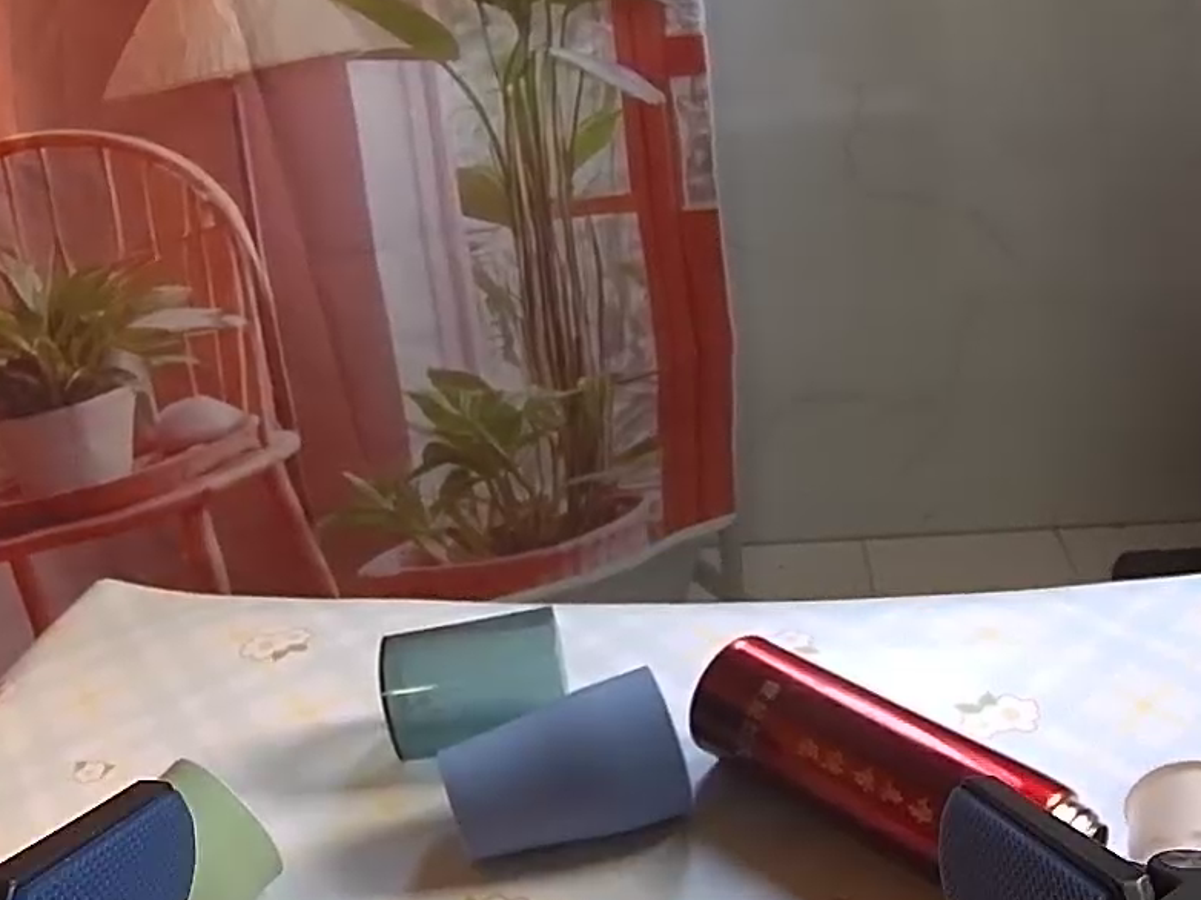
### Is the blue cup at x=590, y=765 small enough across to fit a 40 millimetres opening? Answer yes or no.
no

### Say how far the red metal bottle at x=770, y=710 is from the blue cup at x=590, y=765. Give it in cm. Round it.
9 centimetres

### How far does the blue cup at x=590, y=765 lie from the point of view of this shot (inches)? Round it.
Maybe 20 inches.

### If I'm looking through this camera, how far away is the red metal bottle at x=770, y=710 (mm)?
The depth is 518 millimetres.

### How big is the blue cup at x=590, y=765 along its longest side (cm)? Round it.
About 11 centimetres, I think.

